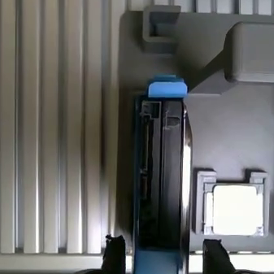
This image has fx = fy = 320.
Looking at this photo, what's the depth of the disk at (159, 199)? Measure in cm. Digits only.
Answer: 14.2
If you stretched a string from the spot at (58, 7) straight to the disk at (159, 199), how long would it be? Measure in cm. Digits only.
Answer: 22.5
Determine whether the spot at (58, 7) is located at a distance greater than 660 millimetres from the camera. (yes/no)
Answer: No
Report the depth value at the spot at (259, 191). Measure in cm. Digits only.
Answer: 27.8
